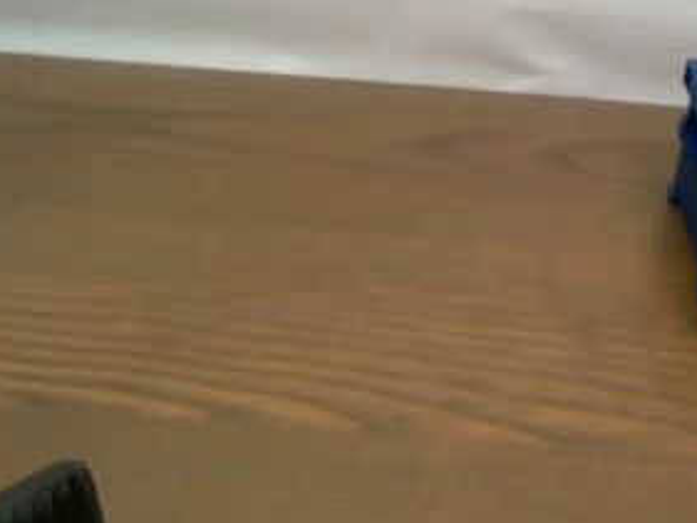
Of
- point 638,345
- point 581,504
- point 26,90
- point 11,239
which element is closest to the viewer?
point 581,504

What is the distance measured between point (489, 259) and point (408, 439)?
0.441 ft

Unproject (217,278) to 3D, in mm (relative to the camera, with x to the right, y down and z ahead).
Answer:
(-63, 8, 418)

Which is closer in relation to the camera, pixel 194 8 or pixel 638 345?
pixel 638 345

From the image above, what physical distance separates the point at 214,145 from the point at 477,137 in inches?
6.87

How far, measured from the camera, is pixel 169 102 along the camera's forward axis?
59.0cm

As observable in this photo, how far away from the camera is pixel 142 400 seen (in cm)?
35.1

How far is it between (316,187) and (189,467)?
8.45 inches

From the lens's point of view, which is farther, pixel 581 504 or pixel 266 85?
pixel 266 85

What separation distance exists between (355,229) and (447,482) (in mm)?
180

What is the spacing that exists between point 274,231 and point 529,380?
171 millimetres

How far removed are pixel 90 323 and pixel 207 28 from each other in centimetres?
31.2

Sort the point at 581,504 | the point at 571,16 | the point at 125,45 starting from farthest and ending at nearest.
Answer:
the point at 125,45
the point at 571,16
the point at 581,504

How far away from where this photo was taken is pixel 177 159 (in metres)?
0.520

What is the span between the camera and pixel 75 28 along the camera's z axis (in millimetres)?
650

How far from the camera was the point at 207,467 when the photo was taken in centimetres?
32.1

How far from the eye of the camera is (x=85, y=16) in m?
0.641

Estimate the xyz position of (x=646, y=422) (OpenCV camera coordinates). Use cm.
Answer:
(12.6, 6.8, 32.8)

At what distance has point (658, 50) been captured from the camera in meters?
0.563

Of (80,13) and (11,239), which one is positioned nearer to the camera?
(11,239)

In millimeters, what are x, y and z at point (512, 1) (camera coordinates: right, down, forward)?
(119, -189, 565)

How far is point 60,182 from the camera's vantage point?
1.633 ft

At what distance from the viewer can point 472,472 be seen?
0.312 meters
